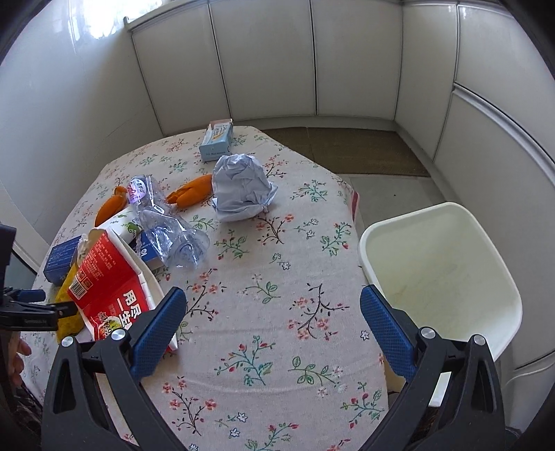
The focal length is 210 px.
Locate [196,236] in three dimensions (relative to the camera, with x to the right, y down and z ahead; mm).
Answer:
(-80, 7, 213)

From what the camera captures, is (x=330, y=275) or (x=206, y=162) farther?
(x=206, y=162)

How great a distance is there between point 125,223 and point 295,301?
0.775 feet

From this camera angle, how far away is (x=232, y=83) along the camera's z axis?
0.764m

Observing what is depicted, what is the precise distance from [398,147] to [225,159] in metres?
0.899

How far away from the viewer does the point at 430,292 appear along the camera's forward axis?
1.081 ft

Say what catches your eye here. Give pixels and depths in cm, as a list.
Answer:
- white bin [441, 271]: 29.6 cm

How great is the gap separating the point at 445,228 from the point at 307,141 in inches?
29.02

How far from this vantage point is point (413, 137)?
692mm

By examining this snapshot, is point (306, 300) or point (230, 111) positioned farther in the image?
point (230, 111)

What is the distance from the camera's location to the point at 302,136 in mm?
904

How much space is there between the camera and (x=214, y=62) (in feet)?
2.225

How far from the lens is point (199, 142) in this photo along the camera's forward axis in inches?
16.25

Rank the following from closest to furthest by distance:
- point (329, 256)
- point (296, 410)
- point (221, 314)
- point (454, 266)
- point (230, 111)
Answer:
point (296, 410), point (221, 314), point (329, 256), point (454, 266), point (230, 111)

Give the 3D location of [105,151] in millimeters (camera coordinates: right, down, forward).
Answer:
(-633, -296, 583)

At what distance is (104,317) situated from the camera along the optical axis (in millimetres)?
155

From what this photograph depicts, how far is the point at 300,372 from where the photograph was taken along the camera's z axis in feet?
0.479

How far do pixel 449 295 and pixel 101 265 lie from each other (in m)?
0.516
